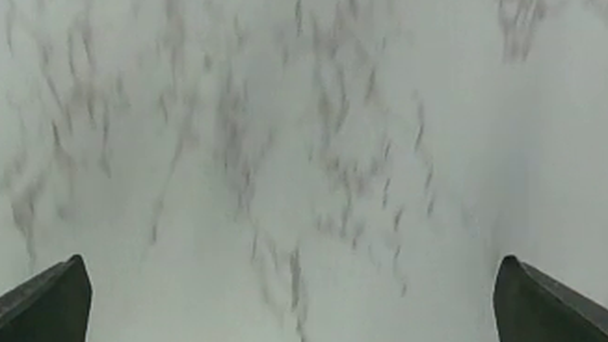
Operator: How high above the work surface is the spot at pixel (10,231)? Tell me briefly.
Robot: Its height is 0.0 centimetres.
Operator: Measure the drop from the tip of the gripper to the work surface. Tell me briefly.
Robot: The drop is 20.1 centimetres.
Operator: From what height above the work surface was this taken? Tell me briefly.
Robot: The camera is at 34.9 centimetres.
